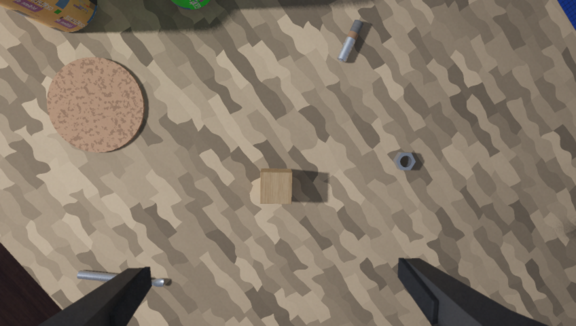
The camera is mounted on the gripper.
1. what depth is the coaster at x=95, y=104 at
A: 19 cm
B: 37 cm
B: 37 cm
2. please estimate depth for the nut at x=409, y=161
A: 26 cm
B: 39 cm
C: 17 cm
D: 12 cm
B: 39 cm
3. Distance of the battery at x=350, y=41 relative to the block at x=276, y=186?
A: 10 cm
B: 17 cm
B: 17 cm
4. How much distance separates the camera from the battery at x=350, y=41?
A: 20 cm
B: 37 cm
B: 37 cm
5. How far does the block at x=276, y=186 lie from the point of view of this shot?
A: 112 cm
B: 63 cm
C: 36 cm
C: 36 cm
